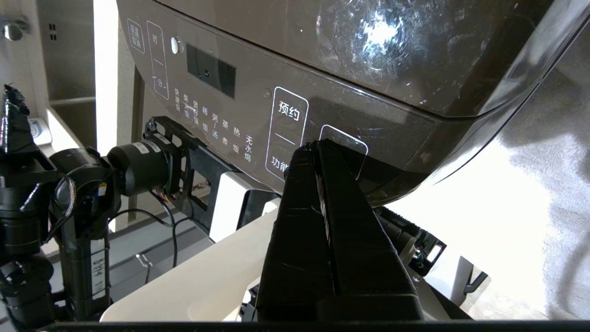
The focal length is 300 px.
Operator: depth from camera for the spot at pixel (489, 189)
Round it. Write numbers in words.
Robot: ten inches
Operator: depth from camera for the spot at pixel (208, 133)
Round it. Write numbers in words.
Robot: eight inches
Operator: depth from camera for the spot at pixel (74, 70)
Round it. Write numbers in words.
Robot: forty inches
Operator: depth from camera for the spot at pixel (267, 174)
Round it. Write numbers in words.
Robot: seven inches
